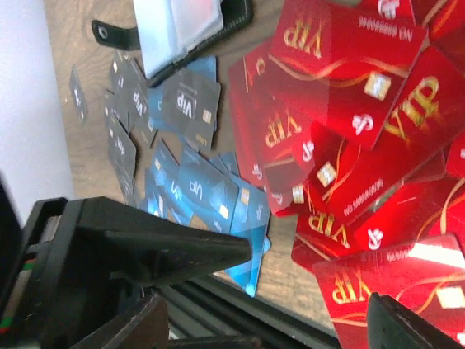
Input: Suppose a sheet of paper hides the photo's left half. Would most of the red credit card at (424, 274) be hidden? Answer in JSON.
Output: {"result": "no"}
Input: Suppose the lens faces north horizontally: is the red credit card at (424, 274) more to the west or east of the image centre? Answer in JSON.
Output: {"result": "east"}
